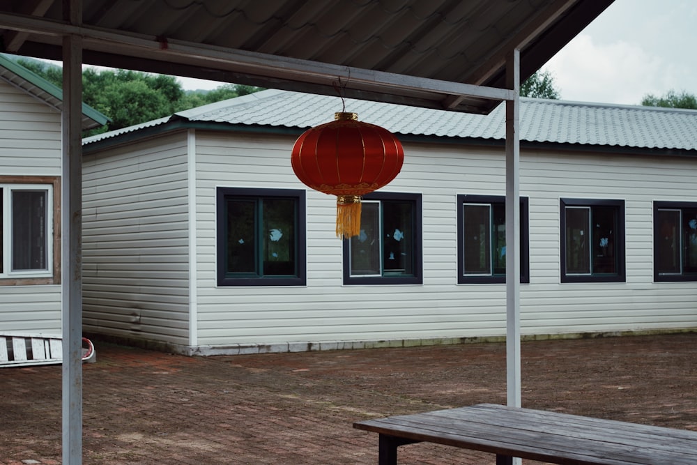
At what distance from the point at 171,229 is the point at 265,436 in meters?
7.34

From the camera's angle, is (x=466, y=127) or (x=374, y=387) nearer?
(x=374, y=387)

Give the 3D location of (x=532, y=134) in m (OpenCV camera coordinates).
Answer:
(3.29, -1.76, 16.89)

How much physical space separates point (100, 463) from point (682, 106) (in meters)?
54.7

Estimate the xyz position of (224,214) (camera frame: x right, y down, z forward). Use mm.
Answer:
(-1871, -273, 14164)

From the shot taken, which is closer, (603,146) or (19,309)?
(19,309)

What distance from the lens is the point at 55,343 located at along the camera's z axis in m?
12.8

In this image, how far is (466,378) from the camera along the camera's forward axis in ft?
37.4

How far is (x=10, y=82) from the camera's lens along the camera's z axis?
12633 mm

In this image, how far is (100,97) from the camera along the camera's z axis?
128ft

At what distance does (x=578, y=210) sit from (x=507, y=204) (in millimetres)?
11757

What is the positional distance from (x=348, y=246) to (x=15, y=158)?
5.18 metres

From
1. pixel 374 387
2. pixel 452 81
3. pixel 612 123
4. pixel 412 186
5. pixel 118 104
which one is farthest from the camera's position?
pixel 118 104

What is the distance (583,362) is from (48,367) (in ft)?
24.0

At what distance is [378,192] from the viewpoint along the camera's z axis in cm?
1507

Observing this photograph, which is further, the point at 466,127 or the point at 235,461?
the point at 466,127

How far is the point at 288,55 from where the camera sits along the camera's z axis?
17.1ft

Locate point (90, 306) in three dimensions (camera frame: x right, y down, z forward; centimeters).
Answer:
(-467, 134, 1708)

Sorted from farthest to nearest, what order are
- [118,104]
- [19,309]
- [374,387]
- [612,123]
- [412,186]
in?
[118,104]
[612,123]
[412,186]
[19,309]
[374,387]

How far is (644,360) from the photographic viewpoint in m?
13.3

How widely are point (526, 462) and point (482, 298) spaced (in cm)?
957

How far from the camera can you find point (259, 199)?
568 inches

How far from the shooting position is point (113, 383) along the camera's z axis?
35.6 feet
